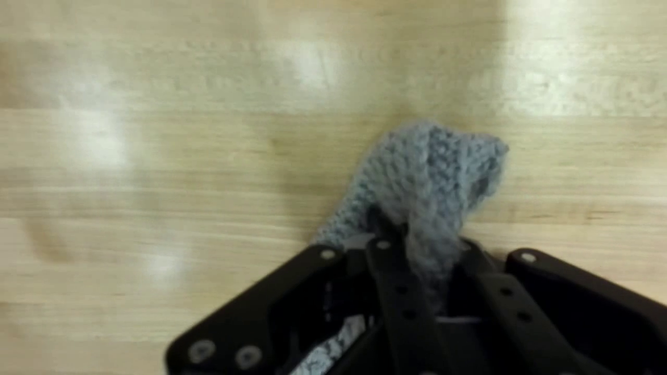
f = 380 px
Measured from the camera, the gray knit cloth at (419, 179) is 0.13m away.
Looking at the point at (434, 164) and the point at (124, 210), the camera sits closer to the point at (434, 164).
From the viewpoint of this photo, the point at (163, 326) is 0.21m away.
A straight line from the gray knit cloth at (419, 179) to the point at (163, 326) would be 0.16m long.
